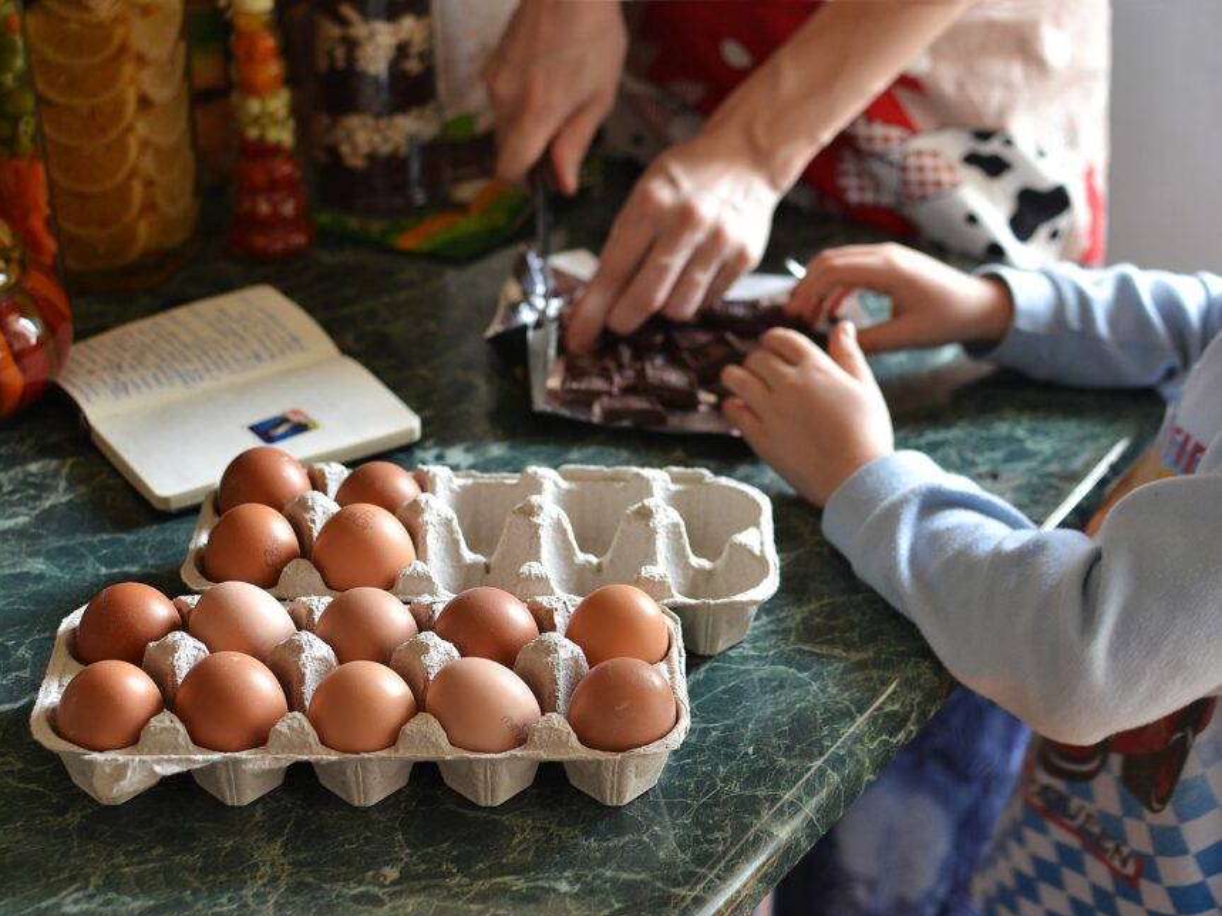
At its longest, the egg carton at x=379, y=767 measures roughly 247 millimeters.
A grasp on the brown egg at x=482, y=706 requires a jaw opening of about 41 millimeters.
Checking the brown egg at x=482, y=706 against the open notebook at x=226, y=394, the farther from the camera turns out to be the open notebook.
